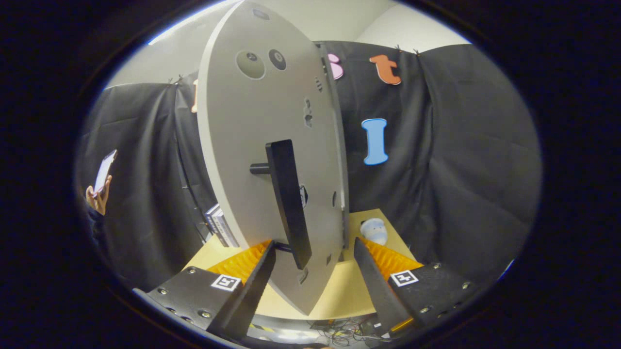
sensor-to-surface at (401, 249) distance (millimeters) = 549
the surface at (214, 258) z-depth (millimeters) = 621
the surface at (362, 285) depth (from camera) (millimeters) = 416
further back: the surface at (355, 272) or the surface at (213, 228) = surface at (213, 228)
the surface at (350, 292) depth (millimeters) = 396
distance between the surface at (214, 258) and the surface at (350, 292) (millimeters) = 689
the surface at (349, 264) range from camera (millimeters) = 535
